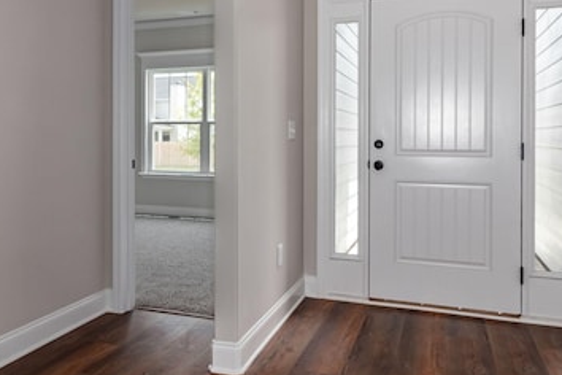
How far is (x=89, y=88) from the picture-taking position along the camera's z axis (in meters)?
3.04

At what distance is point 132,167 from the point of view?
3302mm

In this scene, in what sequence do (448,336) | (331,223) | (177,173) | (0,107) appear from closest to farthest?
(0,107) → (448,336) → (331,223) → (177,173)

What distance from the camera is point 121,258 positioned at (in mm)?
3257

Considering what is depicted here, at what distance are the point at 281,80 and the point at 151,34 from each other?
15.3ft

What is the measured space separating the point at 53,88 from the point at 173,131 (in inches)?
177

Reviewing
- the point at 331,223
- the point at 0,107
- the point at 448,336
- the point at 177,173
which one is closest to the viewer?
the point at 0,107

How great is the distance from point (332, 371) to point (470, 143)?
5.33ft

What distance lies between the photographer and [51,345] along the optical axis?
2.75 meters

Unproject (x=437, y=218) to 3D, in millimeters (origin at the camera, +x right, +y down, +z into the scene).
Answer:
(978, 186, 3341)

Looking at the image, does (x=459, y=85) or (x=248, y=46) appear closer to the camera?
(x=248, y=46)

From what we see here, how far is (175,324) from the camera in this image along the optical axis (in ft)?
10.0

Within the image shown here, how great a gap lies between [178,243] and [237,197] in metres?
3.05

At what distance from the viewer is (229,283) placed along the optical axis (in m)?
2.46

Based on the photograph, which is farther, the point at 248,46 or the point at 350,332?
the point at 350,332

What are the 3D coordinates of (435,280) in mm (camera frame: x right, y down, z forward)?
(971, 576, 3386)

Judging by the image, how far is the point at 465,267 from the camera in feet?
10.9

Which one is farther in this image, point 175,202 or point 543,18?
point 175,202

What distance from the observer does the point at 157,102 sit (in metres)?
7.27

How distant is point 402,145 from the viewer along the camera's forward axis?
3359mm

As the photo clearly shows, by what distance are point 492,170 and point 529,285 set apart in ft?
2.31

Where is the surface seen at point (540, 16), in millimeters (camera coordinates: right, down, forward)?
(1532, -1016, 3077)

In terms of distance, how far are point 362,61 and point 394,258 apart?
1300 millimetres
